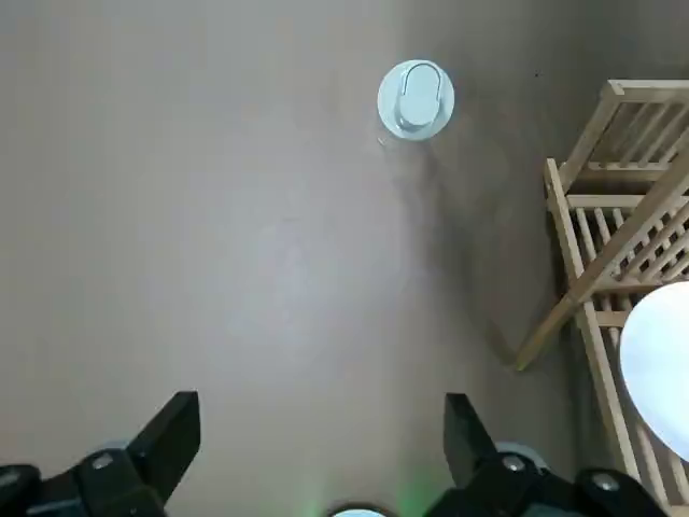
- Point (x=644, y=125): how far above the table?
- Its height is 7.8 centimetres.
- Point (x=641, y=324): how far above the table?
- It's 17.2 centimetres up.
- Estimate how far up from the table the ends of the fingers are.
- I'd estimate 43.5 centimetres.
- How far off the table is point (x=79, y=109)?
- It's 0.0 centimetres up.
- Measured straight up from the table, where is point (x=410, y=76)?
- Its height is 25.1 centimetres.
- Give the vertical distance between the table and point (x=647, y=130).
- It's 7.8 centimetres up.
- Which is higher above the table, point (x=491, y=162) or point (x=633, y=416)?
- Point (x=633, y=416) is higher.
